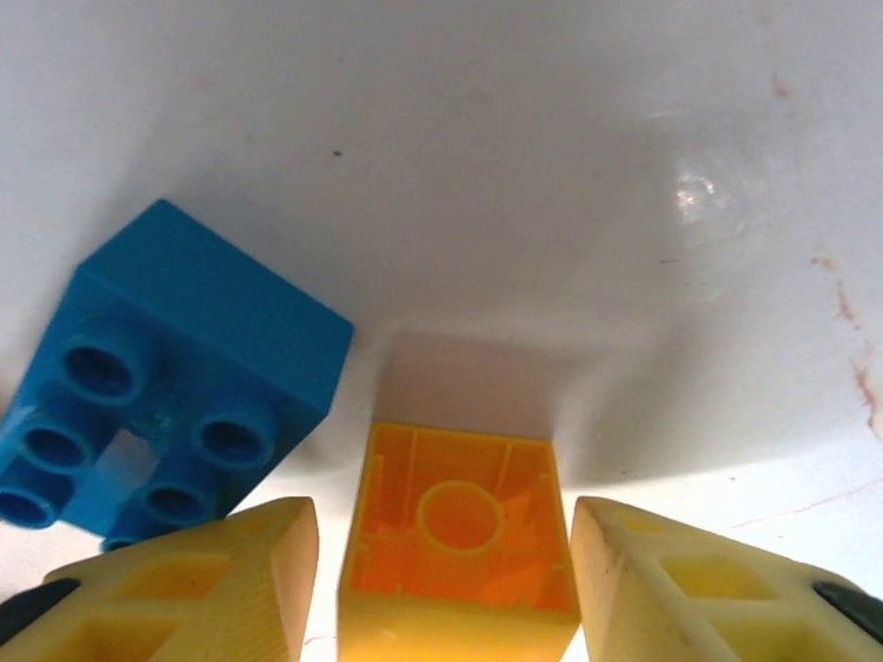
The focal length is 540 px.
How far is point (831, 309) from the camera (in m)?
0.076
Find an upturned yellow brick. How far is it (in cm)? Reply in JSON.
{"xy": [462, 533], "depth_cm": 8.0}
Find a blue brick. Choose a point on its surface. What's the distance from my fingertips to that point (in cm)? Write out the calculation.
Where the fingertips would meet: at (446, 524), depth ~ 9.4 cm
Blue brick: at (180, 373), depth ~ 6.3 cm
Forward = object depth - fingertip depth = 6.3 - 9.4 = -3.1 cm
Right of the fingertips ~ -3.2 cm
Down from the fingertips ~ -2.9 cm
Distance = sqrt(forward**2 + right**2 + down**2) = sqrt((-3.1)**2 + (-3.2)**2 + (-2.9)**2) = 5.3 cm
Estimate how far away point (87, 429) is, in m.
0.065
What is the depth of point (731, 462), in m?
0.094
